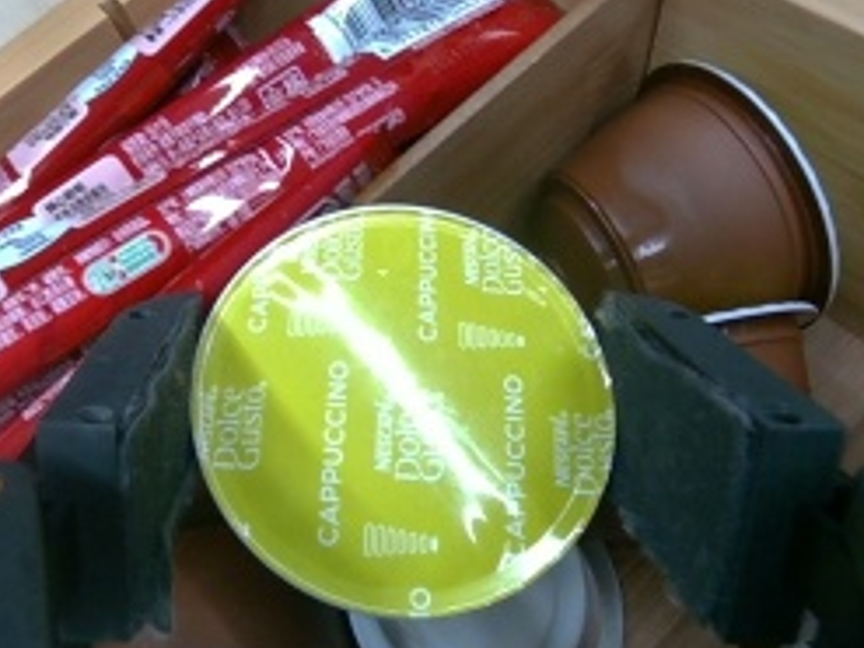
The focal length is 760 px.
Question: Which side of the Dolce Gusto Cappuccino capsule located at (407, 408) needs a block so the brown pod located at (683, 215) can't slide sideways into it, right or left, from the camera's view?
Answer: right

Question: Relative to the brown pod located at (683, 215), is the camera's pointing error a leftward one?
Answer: yes

